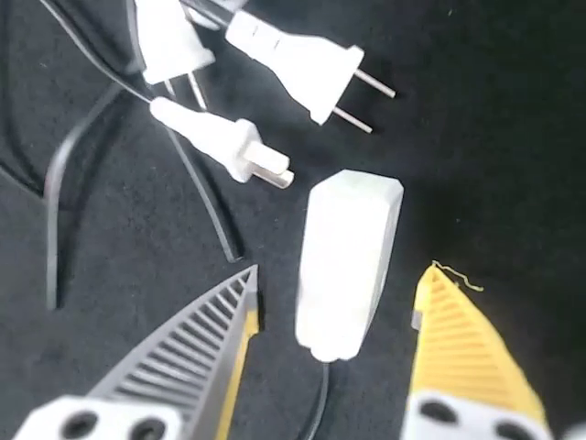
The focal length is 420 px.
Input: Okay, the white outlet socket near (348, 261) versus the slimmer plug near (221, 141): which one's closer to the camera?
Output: the white outlet socket
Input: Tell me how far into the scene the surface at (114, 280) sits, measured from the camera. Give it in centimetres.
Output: 16.9 centimetres
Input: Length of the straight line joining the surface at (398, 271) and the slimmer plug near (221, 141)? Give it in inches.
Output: 2.8 inches
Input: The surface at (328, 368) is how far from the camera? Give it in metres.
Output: 0.147 metres
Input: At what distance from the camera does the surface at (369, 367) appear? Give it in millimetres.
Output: 142 millimetres
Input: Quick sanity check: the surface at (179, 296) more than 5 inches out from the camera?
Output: yes
